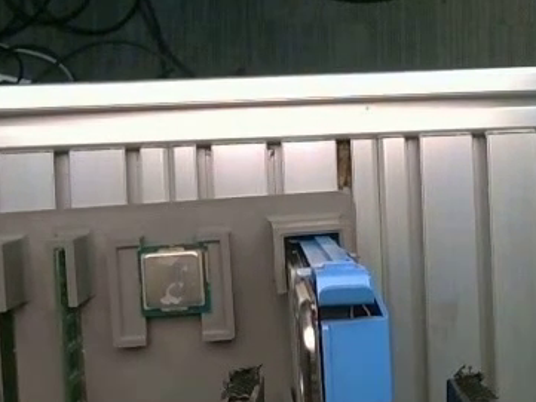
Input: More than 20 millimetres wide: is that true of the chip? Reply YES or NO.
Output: YES
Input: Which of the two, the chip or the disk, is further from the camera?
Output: chip
